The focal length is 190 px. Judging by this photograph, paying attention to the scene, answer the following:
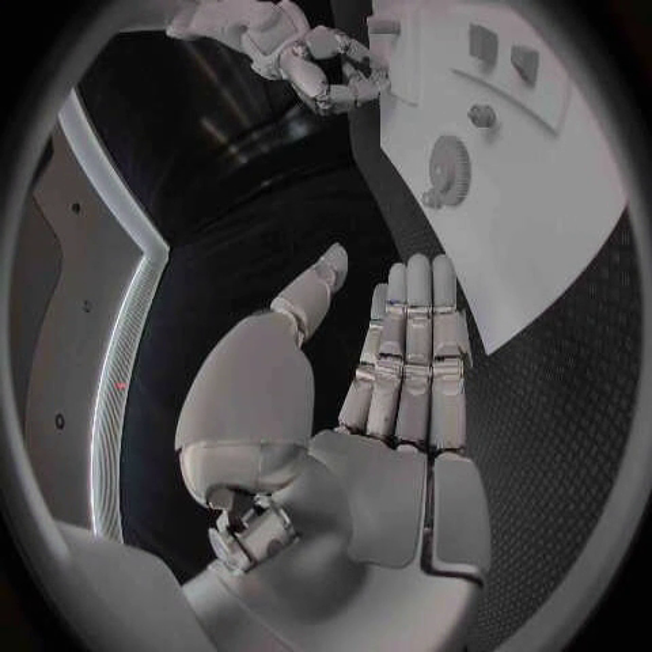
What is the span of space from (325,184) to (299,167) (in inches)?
8.99

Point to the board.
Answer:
[542, 243]

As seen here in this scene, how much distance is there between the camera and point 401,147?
8.98 inches

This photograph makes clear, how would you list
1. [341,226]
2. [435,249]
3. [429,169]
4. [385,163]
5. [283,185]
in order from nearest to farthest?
1. [429,169]
2. [435,249]
3. [385,163]
4. [341,226]
5. [283,185]

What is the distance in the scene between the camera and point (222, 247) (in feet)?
3.805

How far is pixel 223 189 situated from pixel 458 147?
1.501m

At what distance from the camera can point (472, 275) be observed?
0.160 metres

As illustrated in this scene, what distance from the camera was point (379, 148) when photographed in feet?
1.042

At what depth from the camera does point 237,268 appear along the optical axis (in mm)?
1034

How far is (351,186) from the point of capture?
104.6 centimetres

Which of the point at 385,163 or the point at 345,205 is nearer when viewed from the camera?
the point at 385,163

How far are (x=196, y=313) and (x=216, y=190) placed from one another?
0.747 metres

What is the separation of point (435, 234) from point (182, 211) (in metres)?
1.733

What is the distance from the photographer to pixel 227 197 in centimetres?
119.8

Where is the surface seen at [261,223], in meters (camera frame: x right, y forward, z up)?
(-0.448, 1.127, 0.555)

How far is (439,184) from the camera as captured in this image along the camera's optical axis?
0.150 metres

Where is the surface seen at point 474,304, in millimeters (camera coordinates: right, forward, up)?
(159, 164, 19)

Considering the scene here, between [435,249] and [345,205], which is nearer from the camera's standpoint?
[435,249]

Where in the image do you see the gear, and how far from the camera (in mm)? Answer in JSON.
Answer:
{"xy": [446, 167], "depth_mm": 133}
